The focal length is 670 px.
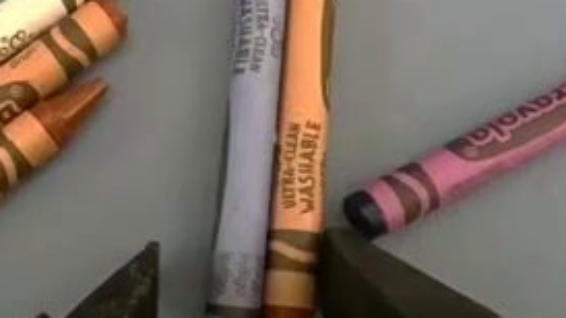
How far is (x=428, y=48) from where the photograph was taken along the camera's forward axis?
12.3 centimetres

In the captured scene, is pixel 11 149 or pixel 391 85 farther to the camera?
pixel 391 85

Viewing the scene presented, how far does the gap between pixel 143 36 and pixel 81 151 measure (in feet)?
0.075

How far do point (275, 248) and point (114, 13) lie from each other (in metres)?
0.047

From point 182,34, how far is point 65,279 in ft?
0.151

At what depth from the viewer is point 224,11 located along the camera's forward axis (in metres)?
0.117

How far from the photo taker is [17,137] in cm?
10.0

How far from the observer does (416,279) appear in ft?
0.298

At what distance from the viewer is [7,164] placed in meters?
0.099

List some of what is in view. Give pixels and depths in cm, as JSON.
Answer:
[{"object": "grey crayon", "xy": [238, 124], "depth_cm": 10.9}, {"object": "orange crayon", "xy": [302, 110], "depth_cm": 10.9}]

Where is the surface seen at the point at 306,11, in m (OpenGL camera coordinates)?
(0.003, 0.024, -0.112)

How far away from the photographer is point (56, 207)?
0.343 ft

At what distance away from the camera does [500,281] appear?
11.7cm

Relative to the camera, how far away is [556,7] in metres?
0.130

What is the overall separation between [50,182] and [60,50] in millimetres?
22

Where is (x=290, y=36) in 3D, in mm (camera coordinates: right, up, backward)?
(1, 20, -113)
